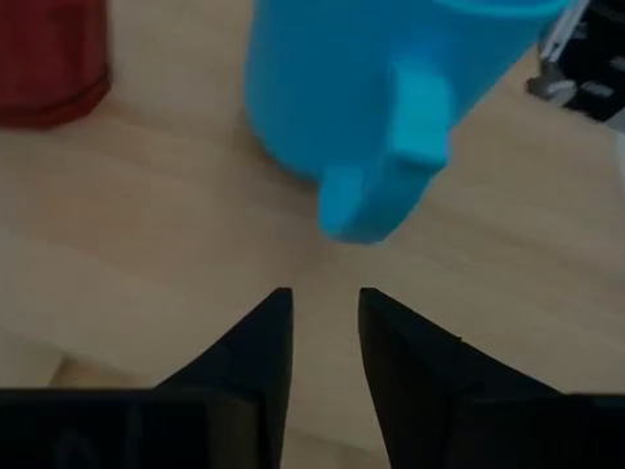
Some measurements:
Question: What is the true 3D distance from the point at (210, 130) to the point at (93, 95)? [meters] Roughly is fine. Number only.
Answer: 0.04

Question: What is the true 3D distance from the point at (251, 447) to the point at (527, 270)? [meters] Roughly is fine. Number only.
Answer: 0.16

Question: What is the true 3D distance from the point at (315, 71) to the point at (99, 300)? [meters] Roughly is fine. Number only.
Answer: 0.09

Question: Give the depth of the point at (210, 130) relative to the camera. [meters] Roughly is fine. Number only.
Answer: 0.17

